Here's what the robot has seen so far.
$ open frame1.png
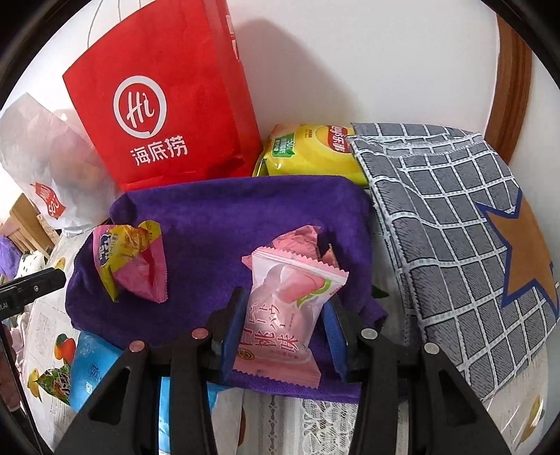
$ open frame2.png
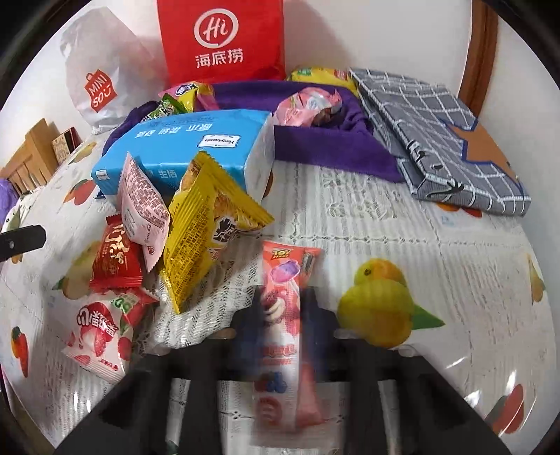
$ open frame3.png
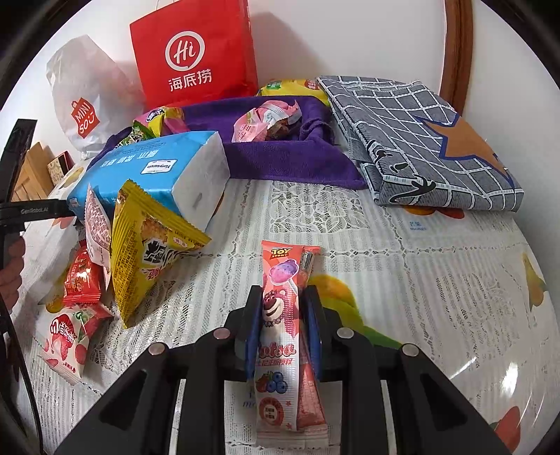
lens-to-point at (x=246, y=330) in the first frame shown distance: 10 centimeters
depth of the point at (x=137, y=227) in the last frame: 10 centimeters
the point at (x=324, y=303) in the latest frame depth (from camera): 12 centimeters
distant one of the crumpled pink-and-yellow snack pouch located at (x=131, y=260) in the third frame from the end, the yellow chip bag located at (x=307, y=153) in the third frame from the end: the yellow chip bag
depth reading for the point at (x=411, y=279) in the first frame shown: 13 centimeters
